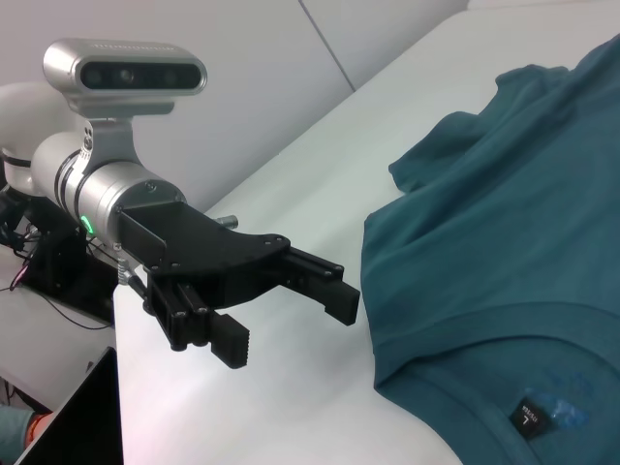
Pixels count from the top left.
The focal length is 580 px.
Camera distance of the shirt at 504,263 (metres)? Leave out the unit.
0.366
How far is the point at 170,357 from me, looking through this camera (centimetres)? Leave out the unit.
53.9
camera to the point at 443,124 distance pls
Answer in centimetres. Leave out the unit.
50.9
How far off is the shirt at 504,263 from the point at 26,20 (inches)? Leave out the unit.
24.7
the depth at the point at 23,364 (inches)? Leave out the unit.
75.2
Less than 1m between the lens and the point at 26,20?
yes
